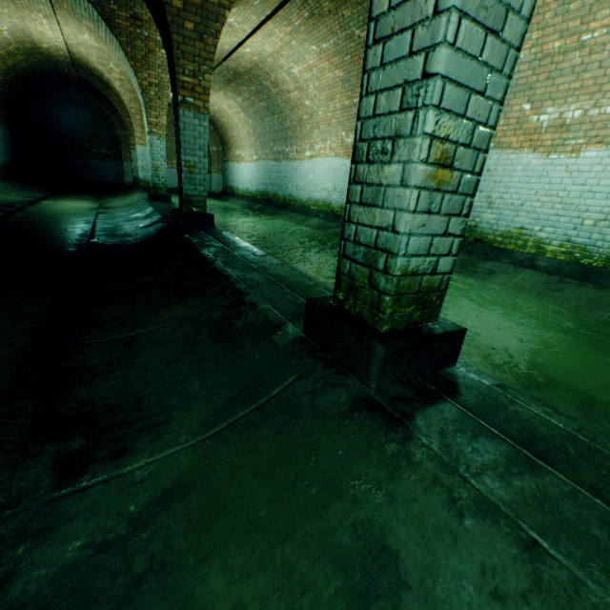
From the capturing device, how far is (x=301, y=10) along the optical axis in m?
6.26

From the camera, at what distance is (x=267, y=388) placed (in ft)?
5.11

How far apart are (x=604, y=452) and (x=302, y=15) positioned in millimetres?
8609

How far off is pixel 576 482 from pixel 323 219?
9580 mm

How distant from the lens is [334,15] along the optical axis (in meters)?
6.46

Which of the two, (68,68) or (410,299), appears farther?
(68,68)

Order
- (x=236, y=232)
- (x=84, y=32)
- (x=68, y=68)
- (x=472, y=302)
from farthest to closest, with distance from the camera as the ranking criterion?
(x=68, y=68)
(x=84, y=32)
(x=236, y=232)
(x=472, y=302)

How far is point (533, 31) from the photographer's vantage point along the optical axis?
4.57m

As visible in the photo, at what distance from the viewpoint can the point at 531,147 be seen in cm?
505

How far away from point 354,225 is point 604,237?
16.5 feet

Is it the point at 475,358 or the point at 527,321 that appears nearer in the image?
the point at 475,358

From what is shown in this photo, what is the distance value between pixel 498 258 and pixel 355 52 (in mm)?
5746

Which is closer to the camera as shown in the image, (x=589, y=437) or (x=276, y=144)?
(x=589, y=437)

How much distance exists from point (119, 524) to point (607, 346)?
4649 mm

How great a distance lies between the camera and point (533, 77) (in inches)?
190

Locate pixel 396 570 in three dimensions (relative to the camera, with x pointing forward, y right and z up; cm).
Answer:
(85, 26, -74)

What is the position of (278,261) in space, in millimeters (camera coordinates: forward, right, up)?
(3621, -311, 515)

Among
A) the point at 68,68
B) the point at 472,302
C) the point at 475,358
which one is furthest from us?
the point at 68,68

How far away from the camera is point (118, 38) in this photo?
7.29m

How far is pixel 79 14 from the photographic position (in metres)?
7.41

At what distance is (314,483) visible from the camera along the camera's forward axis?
1110mm

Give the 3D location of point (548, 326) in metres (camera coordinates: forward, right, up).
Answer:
(3.85, 3.08, -0.27)

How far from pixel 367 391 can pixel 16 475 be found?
1469 mm
